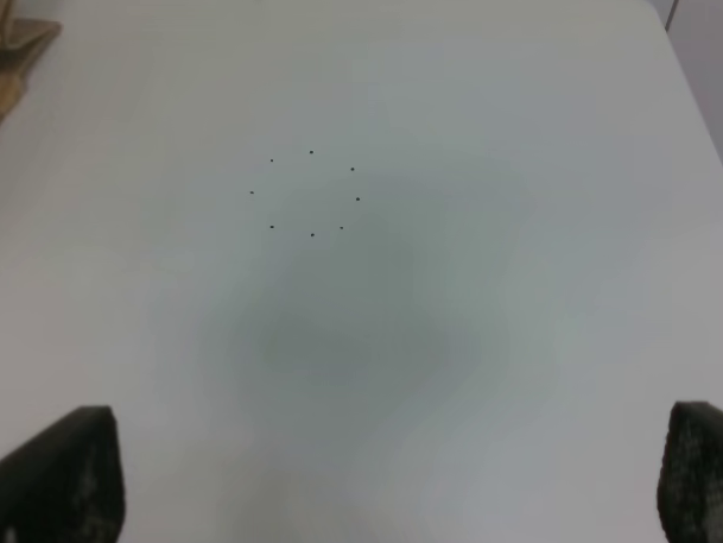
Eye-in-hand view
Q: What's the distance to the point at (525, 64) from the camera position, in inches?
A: 24.8 in
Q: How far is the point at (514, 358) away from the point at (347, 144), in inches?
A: 8.5 in
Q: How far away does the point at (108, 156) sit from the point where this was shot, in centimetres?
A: 53.3 cm
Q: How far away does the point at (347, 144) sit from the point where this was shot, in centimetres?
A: 55.4 cm
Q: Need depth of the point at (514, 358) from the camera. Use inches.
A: 17.2 in
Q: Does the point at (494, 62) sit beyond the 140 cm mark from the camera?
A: no
